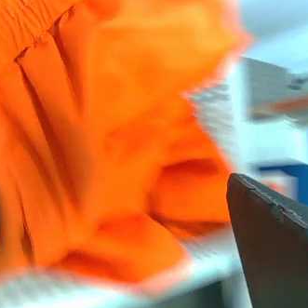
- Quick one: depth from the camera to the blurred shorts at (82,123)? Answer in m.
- It's roughly 0.169 m from the lens.
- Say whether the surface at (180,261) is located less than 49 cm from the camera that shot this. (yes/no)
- yes
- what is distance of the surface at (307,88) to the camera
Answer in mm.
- 662 mm.
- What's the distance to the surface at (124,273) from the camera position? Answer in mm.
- The depth is 240 mm.
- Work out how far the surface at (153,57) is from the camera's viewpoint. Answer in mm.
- 177 mm.
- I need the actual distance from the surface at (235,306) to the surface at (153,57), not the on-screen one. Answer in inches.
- I'd say 11.1 in.
